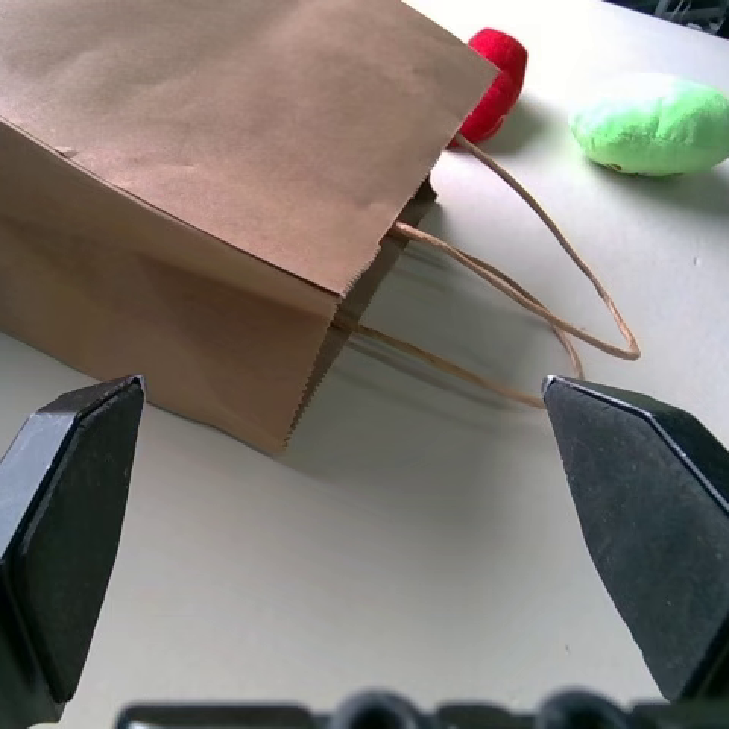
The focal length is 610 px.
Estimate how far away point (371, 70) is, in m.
0.23
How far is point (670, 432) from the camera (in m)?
0.07
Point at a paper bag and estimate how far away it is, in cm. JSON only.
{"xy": [157, 189], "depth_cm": 16.2}
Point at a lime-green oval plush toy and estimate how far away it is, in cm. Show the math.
Position in the image: (656, 125)
Edges: (657, 75), (657, 175)
Size in the image = 175 - 75 = 100 px
Real size ~ 5.8 cm
Distance = focal length * real size / size in the image = 610 * 5.8 / 100 = 35.4 cm
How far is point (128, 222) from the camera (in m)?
0.16
